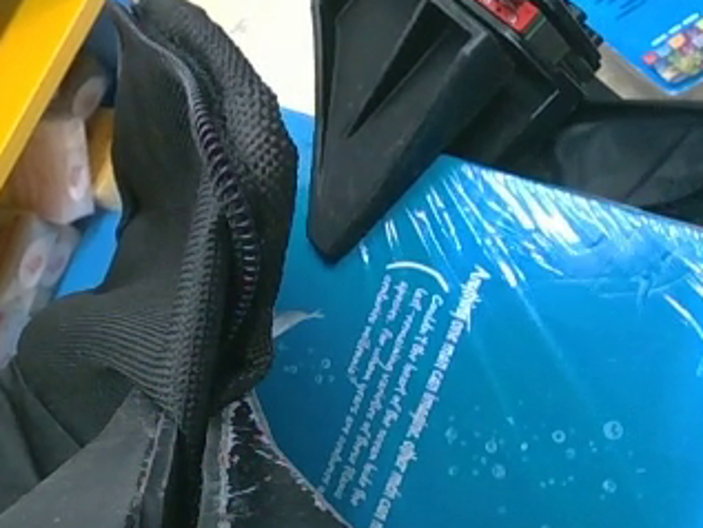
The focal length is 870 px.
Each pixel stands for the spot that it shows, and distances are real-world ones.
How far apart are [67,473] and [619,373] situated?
16.9cm

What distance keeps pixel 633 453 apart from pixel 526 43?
0.371 ft

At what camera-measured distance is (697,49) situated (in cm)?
44.6

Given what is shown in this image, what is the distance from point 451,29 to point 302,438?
0.13 metres

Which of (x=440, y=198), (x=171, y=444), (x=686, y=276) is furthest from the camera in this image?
(x=440, y=198)

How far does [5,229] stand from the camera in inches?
21.89

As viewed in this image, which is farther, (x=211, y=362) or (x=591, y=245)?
(x=591, y=245)

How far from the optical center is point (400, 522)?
0.811 feet

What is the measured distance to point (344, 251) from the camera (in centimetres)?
26.9

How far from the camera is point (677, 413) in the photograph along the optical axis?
8.75 inches

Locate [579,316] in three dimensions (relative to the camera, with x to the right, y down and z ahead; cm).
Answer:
(5.9, 1.4, 23.6)

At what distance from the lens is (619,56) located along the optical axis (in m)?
0.46

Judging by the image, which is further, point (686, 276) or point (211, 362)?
point (686, 276)

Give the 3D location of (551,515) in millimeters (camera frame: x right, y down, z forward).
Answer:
(51, 65, 231)

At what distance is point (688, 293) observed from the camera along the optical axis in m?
0.23

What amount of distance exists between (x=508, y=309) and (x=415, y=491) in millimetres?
57

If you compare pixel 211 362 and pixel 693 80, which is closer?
pixel 211 362

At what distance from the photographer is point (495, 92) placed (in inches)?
10.59

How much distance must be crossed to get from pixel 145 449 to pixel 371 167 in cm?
17.1

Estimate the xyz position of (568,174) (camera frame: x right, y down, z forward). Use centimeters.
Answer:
(8.0, -3.4, 33.3)

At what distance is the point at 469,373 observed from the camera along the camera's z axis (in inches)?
9.71

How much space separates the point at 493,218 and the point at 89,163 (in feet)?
1.27

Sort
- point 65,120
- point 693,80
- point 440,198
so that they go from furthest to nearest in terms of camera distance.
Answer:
point 65,120
point 693,80
point 440,198
